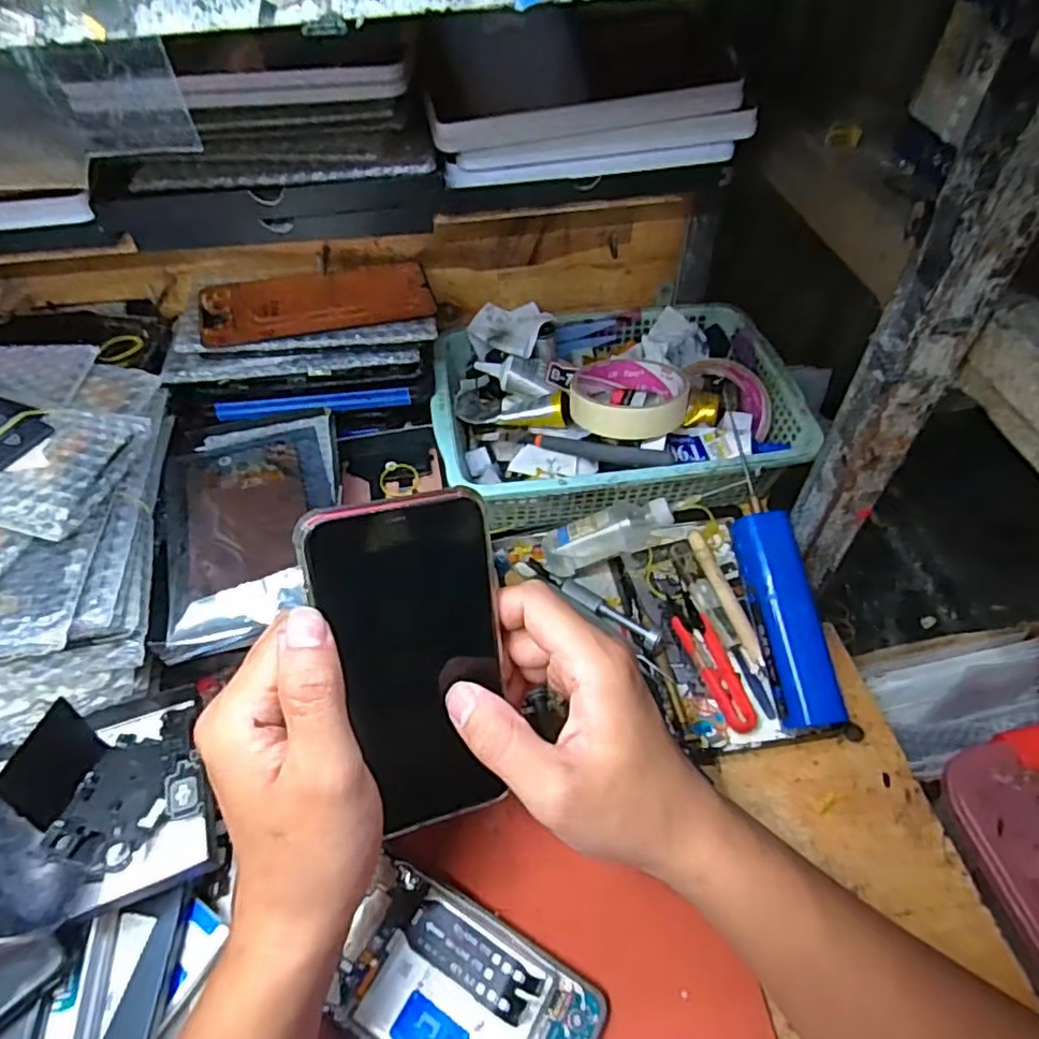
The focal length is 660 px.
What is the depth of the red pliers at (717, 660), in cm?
42.9
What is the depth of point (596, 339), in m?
0.484
